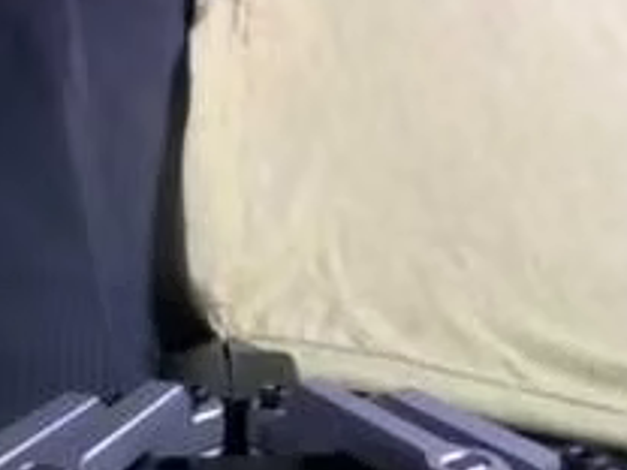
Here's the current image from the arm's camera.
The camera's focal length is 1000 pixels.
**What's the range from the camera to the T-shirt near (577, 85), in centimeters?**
approximately 42.9 cm

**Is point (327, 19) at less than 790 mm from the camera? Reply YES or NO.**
YES

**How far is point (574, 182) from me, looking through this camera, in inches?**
approximately 14.7 in

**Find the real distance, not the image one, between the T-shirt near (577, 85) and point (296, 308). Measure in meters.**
approximately 0.214 m

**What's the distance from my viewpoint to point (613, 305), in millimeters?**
approximately 326 mm

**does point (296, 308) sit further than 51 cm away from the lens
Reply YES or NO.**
NO

